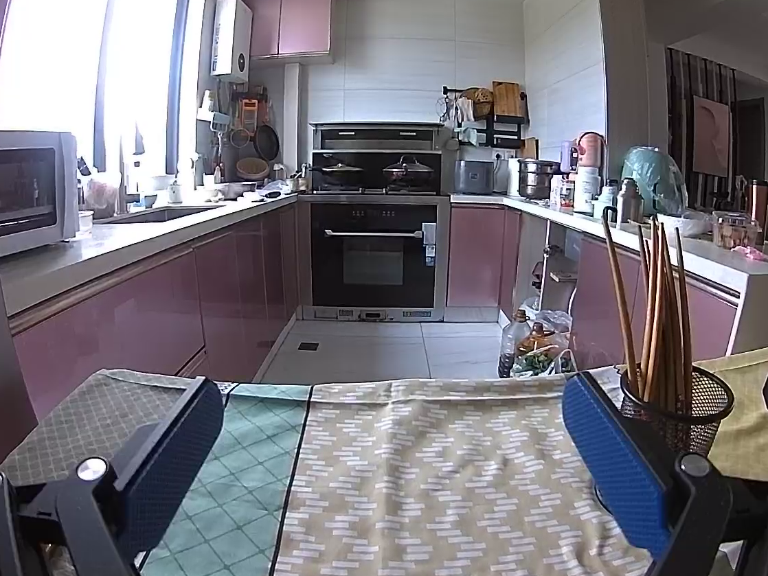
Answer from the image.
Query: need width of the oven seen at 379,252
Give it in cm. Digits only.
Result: 86.0
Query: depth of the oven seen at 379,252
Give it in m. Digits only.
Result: 2.549
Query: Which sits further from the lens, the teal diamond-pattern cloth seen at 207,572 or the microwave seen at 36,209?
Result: microwave
